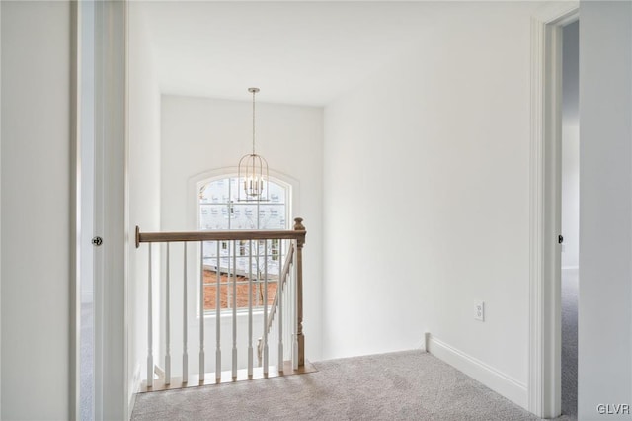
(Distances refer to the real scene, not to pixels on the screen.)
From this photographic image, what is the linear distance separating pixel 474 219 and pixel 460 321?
2.31 feet

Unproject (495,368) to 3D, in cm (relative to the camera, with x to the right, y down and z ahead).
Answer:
(107, 94, 239)

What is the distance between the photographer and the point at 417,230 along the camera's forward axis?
10.7ft

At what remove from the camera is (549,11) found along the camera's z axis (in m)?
2.01

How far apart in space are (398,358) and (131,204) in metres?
2.07

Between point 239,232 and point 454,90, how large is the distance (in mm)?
1776

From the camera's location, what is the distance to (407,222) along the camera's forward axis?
11.2ft

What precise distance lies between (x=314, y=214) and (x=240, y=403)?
353 cm

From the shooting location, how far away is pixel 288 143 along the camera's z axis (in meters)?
5.43

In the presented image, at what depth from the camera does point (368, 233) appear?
4.16 meters

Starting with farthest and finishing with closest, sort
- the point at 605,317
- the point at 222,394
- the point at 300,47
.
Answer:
the point at 300,47 > the point at 222,394 > the point at 605,317

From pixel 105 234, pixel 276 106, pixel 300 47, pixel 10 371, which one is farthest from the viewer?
pixel 276 106

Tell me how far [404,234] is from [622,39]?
270 cm

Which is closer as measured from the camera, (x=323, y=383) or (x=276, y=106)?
(x=323, y=383)

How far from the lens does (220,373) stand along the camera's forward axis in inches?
98.7

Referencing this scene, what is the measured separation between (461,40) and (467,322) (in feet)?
6.26

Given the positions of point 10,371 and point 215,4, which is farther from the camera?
point 215,4

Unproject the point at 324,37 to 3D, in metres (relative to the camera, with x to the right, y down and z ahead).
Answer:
(0.07, -1.38, 3.19)

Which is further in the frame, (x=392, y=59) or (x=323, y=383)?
(x=392, y=59)

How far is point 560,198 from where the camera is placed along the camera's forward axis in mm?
2100

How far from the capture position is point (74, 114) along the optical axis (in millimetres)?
966

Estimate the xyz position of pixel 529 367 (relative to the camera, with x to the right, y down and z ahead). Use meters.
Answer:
(1.14, 0.83, 2.13)

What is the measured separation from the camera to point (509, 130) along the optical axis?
231cm
